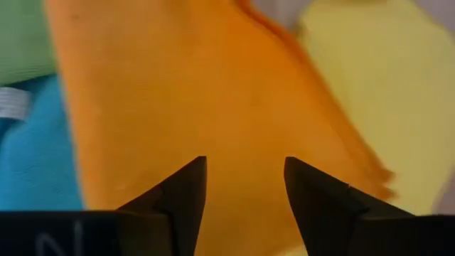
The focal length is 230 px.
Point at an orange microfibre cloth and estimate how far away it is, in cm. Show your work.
Pixel: (193, 82)
Opposite edges: (72, 128), (353, 128)
Size in the image = 353 - 72 = 281 px
Real size ≈ 21.1 cm
Depth = focal length * real size / size in the image = 230 * 21.1 / 281 = 17.3 cm
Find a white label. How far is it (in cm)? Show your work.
Pixel: (15, 97)
Opposite edges: (12, 118), (15, 89)
Size in the image = sqrt((15 - 12)^2 + (118 - 89)^2) = 29 px
Real size ≈ 2.0 cm
Depth = focal length * real size / size in the image = 230 * 2.0 / 29 = 15.9 cm
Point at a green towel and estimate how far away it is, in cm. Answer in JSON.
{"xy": [25, 50], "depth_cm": 15.5}
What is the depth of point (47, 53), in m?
0.16
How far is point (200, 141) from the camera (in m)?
0.16
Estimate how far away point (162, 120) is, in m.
0.16
